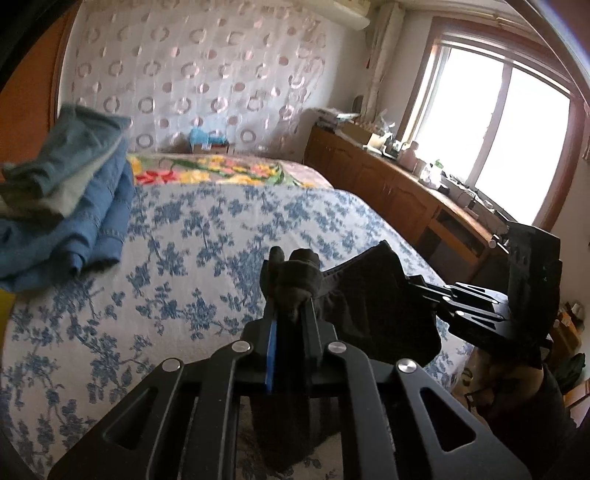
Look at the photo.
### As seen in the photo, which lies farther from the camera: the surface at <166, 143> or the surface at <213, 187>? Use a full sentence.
Of the surface at <166, 143> and the surface at <213, 187>, the one with the larger depth is the surface at <166, 143>.

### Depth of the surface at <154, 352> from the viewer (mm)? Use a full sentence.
Measured from the camera, the surface at <154, 352> is 159 mm away.

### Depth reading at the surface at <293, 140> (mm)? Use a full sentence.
The surface at <293, 140> appears at a camera distance of 2069 mm.

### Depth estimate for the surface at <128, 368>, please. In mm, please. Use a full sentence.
Relative to the camera, the surface at <128, 368> sits at a depth of 137 mm.

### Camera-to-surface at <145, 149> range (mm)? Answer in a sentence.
The distance from the camera to the surface at <145, 149> comes out to 1520 mm.

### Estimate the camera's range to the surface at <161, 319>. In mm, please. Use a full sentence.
The estimated depth of the surface at <161, 319> from the camera is 186 mm.

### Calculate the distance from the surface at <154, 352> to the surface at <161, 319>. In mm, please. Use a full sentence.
Measured in 3D, the distance from the surface at <154, 352> to the surface at <161, 319> is 35 mm.

